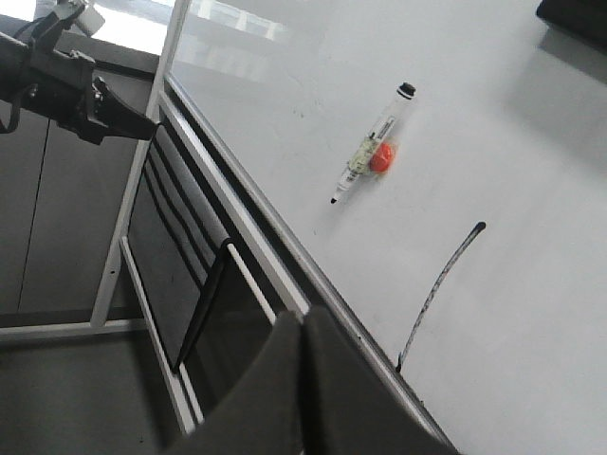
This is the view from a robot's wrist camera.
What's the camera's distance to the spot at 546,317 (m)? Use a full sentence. The distance between the lens and the spot at 546,317 is 0.312 m.
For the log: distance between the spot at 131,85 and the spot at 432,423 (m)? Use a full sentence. The Euclidean distance from the spot at 131,85 to the spot at 432,423 measures 0.851 m.
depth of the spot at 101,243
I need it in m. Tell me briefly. The spot at 101,243 is at a depth of 1.124 m.
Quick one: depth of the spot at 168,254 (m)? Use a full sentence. From the viewpoint of this photo, the spot at 168,254 is 0.839 m away.
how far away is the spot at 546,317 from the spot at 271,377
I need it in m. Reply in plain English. Straight-line distance, the spot at 271,377 to the spot at 546,317: 0.288 m.
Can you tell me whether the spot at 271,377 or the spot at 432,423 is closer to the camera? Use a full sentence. The nearer to the camera, of the spot at 271,377 and the spot at 432,423, is the spot at 271,377.
